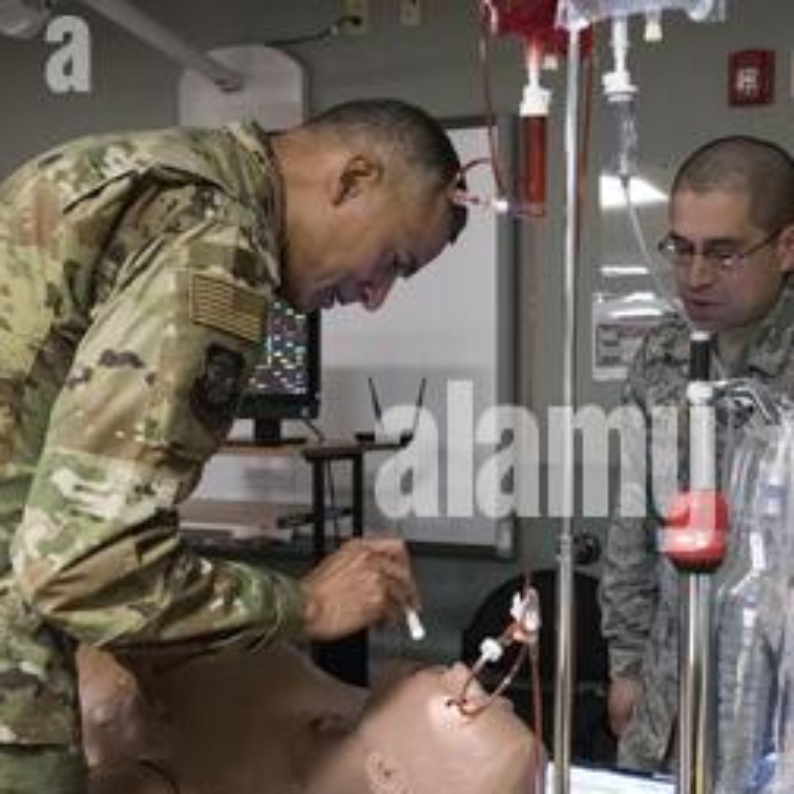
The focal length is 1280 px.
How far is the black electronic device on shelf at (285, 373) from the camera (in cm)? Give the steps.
Endpoints: (306, 311), (272, 443)
Real size: about 30.3 cm
Size in pixels = sqrt((306 - 272)^2 + (443 - 311)^2) = 136 px
Depth = focal length * real size / size in pixels = 1280 * 30.3 / 136 = 285.2 cm
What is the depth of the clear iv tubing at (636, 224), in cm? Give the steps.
Endpoints: (629, 102), (686, 323)
Real size: about 17.0 cm
Size in pixels = sqrt((686 - 629)^2 + (323 - 102)^2) = 228 px
Depth = focal length * real size / size in pixels = 1280 * 17.0 / 228 = 95.4 cm
